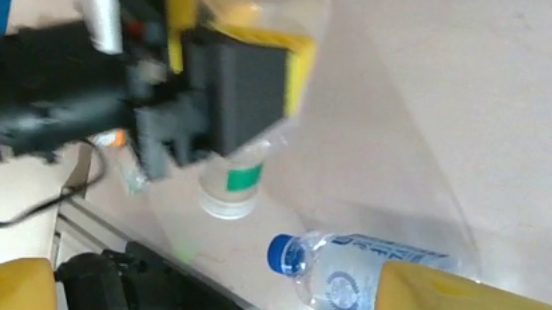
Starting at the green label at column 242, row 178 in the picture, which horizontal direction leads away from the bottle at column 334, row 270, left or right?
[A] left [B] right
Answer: A
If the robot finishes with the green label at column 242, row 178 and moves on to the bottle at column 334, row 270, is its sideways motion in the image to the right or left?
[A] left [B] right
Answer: B
